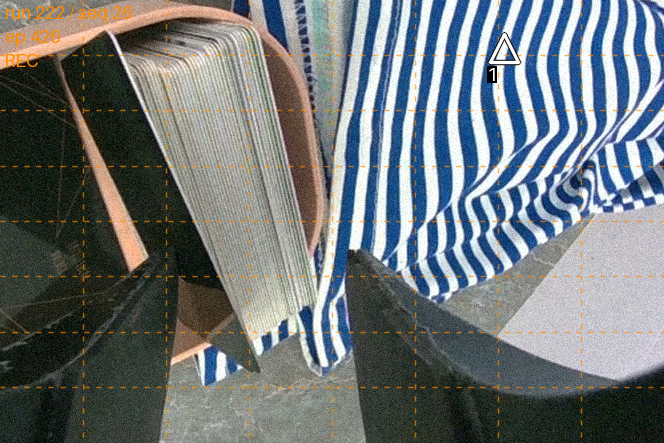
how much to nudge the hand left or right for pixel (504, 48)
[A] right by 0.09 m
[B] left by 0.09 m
A
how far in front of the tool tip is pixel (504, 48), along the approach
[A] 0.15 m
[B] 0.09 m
B
